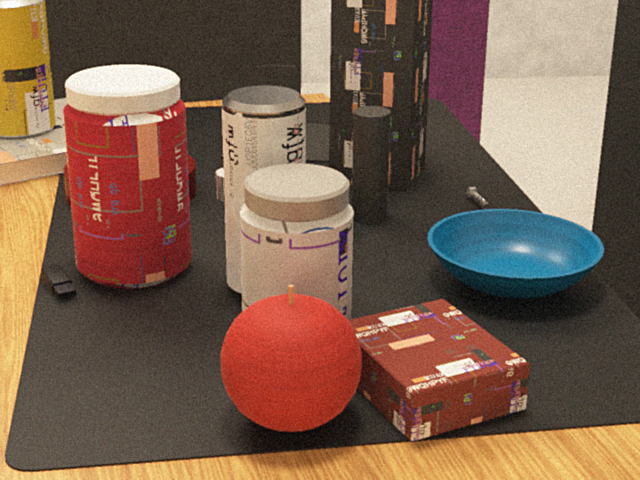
The jar near [128, 175] appears at a camera distance of 700mm.
The box near [437, 369] appears at a camera distance of 582mm.
The bowl near [515, 251] appears at a camera distance of 784mm.
The cylinder near [370, 164] appears at a camera distance of 825mm.
The spot at pixel [120, 259] appears at a camera distance of 723mm.
The spot at pixel [2, 191] appears at a camera distance of 909mm.
